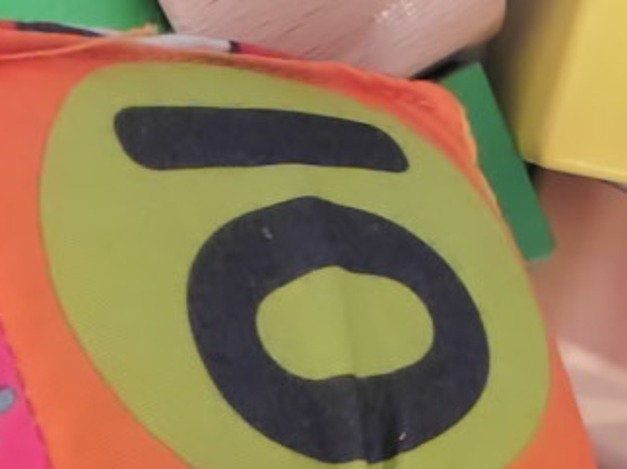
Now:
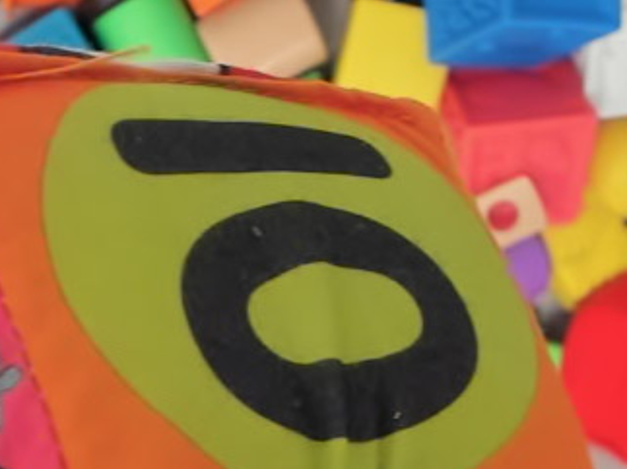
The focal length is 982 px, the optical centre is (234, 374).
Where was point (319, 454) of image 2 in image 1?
moved
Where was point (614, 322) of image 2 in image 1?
out of view
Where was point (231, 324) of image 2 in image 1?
moved
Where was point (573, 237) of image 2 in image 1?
out of view
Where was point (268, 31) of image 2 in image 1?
out of view
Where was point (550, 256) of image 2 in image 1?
out of view
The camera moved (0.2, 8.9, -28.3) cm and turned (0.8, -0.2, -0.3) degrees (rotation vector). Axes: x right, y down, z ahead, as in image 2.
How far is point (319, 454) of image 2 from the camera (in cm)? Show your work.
Same point in image 1: it moved, so can't triangulate
Depth by eye ≈ 9.7 cm
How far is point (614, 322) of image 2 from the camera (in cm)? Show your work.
Same point in image 1: out of view, so can't triangulate
Depth by eye ≈ 44.8 cm
